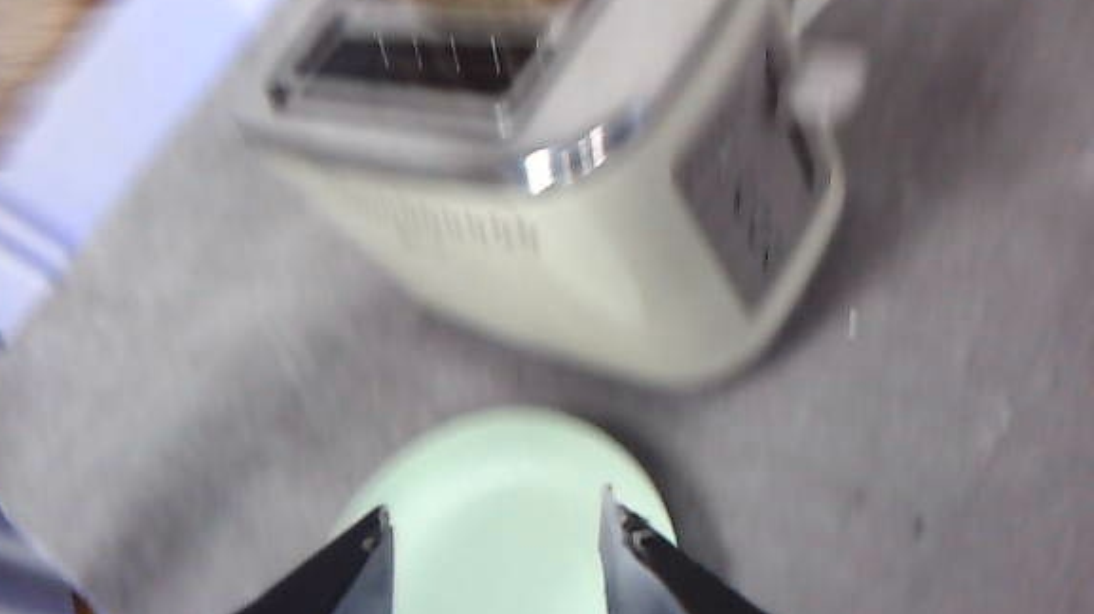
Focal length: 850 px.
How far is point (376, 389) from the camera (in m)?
0.539
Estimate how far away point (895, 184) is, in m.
0.423
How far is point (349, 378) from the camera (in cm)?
55.6
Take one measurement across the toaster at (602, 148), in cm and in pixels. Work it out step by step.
Real span ≈ 27.5 cm
Edge pixels: (256, 148), (837, 148)
Span in pixels = 837 − 256 = 581 px
